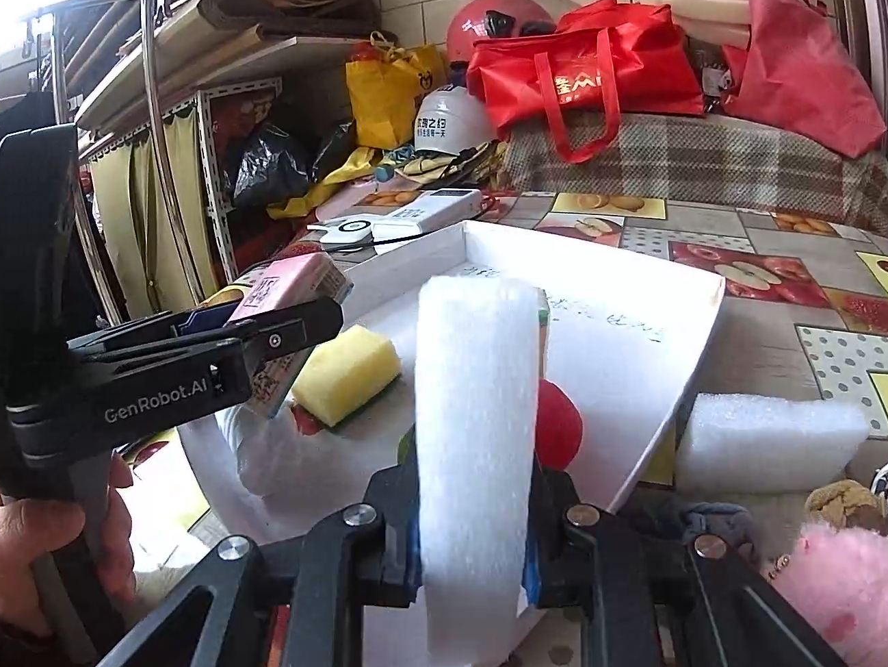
How wide does the white foam block at (477, 339) measure (cm)?
2.0 cm
Which is farther from the spot the photo was taken from, the white foam block at (477, 339) or the red plush apple at (561, 447)?
the red plush apple
What distance separates the white tray from the camera (cm)?
29.6 cm
